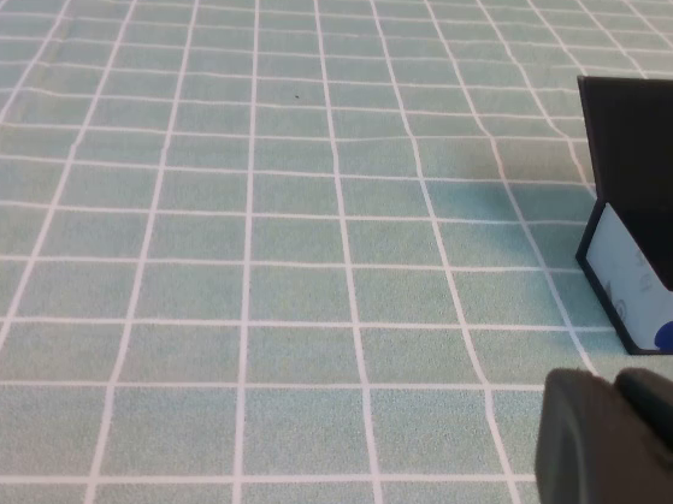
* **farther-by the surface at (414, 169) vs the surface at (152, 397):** 15.0 cm
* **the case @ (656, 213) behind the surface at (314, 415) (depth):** 6.6 cm
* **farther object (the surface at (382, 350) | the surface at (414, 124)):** the surface at (414, 124)
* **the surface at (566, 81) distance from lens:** 54.7 cm
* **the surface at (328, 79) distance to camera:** 51.5 cm
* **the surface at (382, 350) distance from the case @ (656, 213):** 14.6 cm
